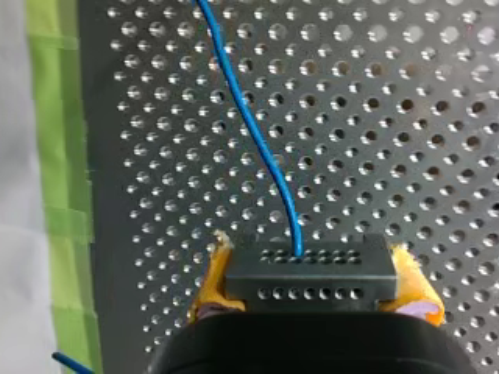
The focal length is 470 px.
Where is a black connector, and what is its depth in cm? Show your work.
Pixel: (311, 264)
Opposite edges: (225, 272), (393, 272)
Apparent size = 393 - 225 = 168 px
Actual size ~ 4.1 cm
Depth = focal length * actual size / apparent size = 470 * 4.1 / 168 = 11.5 cm
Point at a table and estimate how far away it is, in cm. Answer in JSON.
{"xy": [476, 156], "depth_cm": 28.1}
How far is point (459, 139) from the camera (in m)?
0.28
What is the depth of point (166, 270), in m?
0.36
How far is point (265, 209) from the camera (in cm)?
32.6
